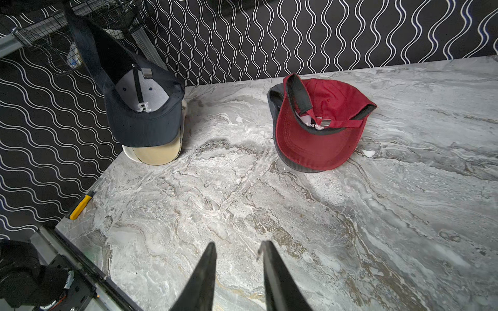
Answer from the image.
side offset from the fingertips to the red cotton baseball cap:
Right by 20.1 cm.
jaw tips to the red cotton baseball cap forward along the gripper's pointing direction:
36.5 cm.
